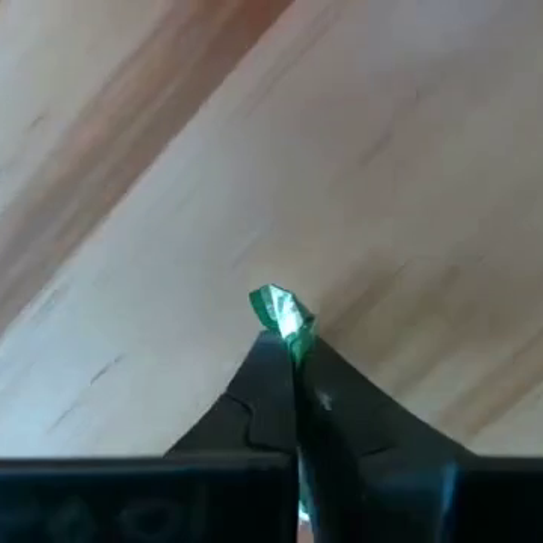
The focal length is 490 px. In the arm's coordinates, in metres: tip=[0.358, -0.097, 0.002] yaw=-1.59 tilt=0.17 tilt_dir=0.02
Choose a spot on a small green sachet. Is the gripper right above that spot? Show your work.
Small green sachet: pixel (281, 315)
Going straight down, the gripper lands at: (294, 353)
Gap right in the image ≈ -0.003 m
Gap up in the image ≈ 0.010 m
Image right, in the arm's axes = (cos(yaw), sin(yaw)) = (cos(-1.59), sin(-1.59)) = (-0.019, -1.000)
Image up, in the arm's axes = (-sin(yaw), cos(yaw)) = (1.000, -0.019)
Move = gap right × image right + gap up × image up = -0.003 × (-0.019, -1.000) + 0.010 × (1.000, -0.019) = (0.010, 0.003) m
Goal = tip + move = (0.358, -0.097) + (0.010, 0.003) = (0.368, -0.094) m
Distance to move = √(0.010² + 0.003²) = 0.010 m
Lined up (within 0.02 m)? 0.010 < 0.02, so yes
